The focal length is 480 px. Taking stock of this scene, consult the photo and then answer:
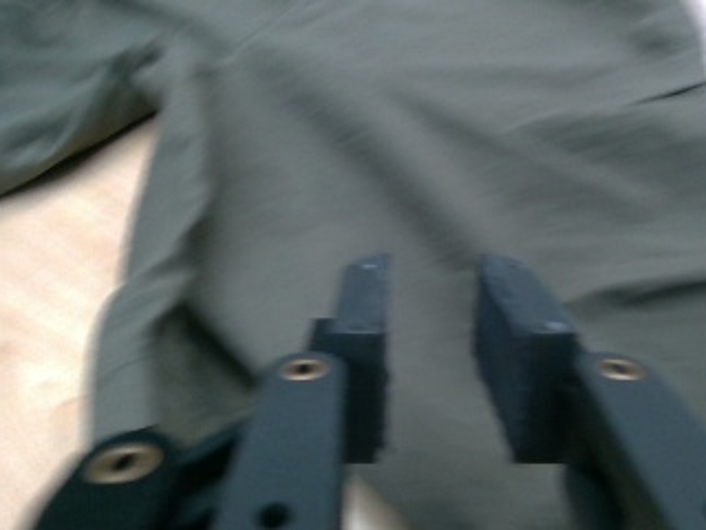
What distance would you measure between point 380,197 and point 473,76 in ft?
0.311

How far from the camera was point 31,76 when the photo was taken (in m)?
0.348

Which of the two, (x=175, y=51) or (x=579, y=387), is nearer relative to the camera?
(x=579, y=387)

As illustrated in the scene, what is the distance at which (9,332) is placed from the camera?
214 mm

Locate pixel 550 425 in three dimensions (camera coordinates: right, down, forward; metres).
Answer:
(0.032, 0.026, 0.074)

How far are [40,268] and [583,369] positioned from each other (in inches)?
9.60

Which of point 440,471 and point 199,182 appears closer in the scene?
point 440,471

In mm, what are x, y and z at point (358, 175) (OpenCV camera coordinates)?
(3, -42, 225)

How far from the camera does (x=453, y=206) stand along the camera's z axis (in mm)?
201

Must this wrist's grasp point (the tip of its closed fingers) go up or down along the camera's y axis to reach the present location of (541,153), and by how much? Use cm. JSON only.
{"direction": "up", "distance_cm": 5.7}

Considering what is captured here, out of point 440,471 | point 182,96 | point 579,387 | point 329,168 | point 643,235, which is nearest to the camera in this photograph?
point 579,387

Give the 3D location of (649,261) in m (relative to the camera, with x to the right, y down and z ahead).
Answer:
(0.109, -0.001, 0.167)

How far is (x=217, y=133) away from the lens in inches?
10.44

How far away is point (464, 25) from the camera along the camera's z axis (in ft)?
0.929

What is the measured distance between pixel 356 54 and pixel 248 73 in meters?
0.066

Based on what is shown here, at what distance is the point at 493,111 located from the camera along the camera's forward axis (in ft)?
0.758

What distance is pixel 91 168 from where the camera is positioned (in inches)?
10.83

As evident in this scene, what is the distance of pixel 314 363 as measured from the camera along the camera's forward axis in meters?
0.073

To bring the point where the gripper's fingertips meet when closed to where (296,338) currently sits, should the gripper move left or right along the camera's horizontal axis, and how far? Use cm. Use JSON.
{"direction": "left", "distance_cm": 3.9}

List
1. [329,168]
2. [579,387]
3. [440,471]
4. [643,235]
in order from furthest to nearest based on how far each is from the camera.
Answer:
[329,168], [643,235], [440,471], [579,387]

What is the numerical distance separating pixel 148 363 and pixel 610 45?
26.7 cm

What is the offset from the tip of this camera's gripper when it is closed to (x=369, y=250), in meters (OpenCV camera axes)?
(-0.011, -0.012, 0.090)

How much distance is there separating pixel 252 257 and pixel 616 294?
5.73 inches

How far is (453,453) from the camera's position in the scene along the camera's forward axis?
143mm

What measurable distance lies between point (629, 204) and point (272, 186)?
6.22 inches

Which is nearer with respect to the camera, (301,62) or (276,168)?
(276,168)

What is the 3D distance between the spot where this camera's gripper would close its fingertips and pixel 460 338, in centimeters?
6.6
